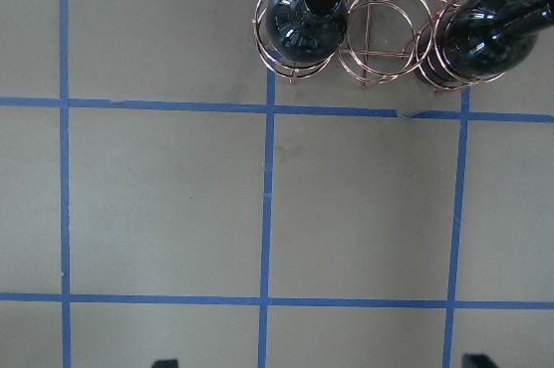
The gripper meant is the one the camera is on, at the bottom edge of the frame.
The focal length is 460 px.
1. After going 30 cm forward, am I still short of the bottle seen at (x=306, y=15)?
No
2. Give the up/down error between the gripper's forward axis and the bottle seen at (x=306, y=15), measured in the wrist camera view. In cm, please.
Up: 16.6 cm
